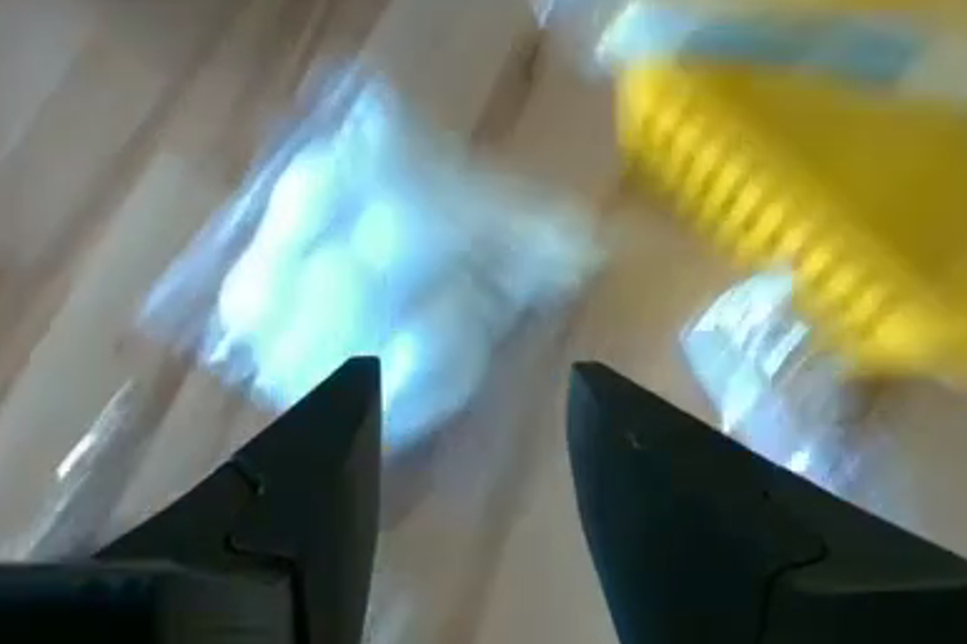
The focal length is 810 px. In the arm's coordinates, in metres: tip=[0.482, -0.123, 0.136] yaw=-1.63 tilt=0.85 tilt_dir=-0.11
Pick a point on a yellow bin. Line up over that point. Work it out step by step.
Yellow bin: pixel (950, 221)
Where the gripper would land: (411, 552)
Error right in the picture ≈ 0.156 m
Error up in the picture ≈ 0.088 m
Picture right, in the arm's axes = (cos(yaw), sin(yaw)) = (cos(-1.63), sin(-1.63)) = (-0.059, -0.998)
Picture up, in the arm's axes = (-sin(yaw), cos(yaw)) = (0.998, -0.059)
Move = error right · picture right + error up · picture up = 0.156 · (-0.059, -0.998) + 0.088 · (0.998, -0.059) = (0.079, -0.161) m
New position = tip + move = (0.482, -0.123) + (0.079, -0.161) = (0.561, -0.284) m
Distance to move = √(0.079² + (-0.161)²) = 0.179 m
Already lined up (within 0.02 m)? 0.179 ≥ 0.02, so no
